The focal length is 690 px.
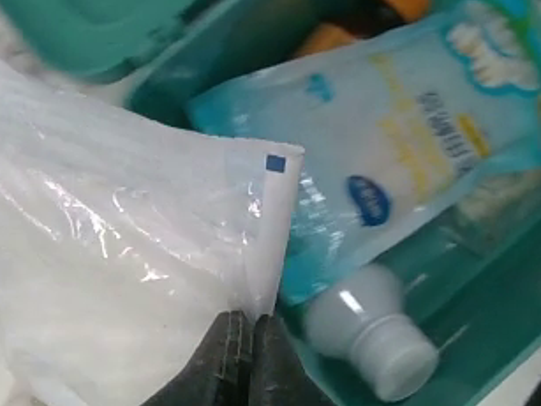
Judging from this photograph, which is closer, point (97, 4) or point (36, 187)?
point (36, 187)

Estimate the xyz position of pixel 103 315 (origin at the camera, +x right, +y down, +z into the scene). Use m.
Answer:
(-0.041, 0.027, 0.168)

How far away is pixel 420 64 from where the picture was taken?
299mm

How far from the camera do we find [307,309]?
27.5cm

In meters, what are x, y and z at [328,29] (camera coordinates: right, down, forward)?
(0.026, -0.078, 0.315)

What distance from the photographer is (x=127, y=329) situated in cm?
16.7

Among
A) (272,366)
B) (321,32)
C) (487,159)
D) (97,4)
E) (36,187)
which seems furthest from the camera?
(321,32)

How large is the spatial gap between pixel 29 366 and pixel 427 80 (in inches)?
7.86

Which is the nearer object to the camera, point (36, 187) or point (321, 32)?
point (36, 187)

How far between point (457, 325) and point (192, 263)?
191 millimetres

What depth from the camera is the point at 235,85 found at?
0.932 ft

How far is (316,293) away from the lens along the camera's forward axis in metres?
0.272

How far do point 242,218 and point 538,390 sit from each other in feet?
0.843

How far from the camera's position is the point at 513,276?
313mm

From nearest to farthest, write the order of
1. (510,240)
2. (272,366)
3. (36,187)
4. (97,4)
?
(272,366) → (36,187) → (97,4) → (510,240)

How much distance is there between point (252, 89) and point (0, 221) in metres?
0.139

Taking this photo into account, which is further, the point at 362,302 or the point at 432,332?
the point at 432,332

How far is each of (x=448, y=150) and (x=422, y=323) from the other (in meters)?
0.095

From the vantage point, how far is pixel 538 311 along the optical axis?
245 millimetres

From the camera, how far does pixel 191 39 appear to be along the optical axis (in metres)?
0.233

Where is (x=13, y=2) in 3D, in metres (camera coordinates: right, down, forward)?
(-0.094, -0.073, 0.259)

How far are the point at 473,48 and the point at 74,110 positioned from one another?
0.205 meters

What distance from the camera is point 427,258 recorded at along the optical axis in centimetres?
34.4
